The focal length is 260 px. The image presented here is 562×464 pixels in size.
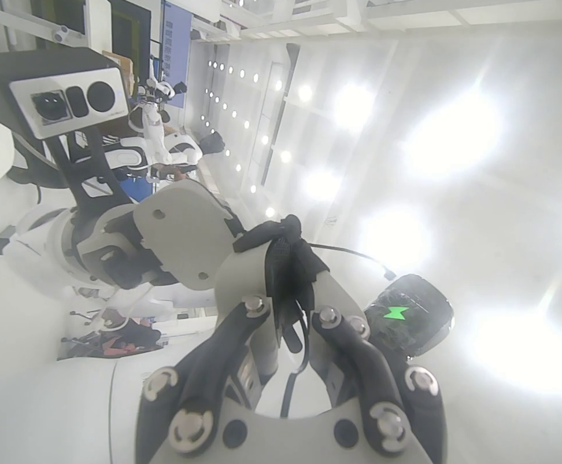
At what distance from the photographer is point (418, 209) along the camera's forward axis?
4.022 m

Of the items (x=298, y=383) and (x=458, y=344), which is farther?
(x=458, y=344)

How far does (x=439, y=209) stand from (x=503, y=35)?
2.459 metres

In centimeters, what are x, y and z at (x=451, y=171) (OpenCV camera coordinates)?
(257.2, -88.3, 378.1)

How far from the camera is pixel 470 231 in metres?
3.520

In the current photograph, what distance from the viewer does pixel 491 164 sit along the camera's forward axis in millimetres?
3461

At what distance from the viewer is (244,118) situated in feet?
23.388

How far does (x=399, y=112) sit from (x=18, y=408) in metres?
5.203

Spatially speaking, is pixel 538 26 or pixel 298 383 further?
pixel 538 26

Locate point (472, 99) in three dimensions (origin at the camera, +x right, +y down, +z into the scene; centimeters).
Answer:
(279.9, -189.9, 371.3)

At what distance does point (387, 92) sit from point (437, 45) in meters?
0.905

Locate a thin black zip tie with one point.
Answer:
[350,250]

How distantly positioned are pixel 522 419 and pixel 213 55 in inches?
380.73

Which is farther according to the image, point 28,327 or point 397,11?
point 397,11

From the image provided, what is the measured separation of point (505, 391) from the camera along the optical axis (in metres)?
2.940

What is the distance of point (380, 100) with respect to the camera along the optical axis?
4665 mm

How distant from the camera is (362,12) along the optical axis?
498.9 cm

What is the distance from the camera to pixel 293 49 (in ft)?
20.288
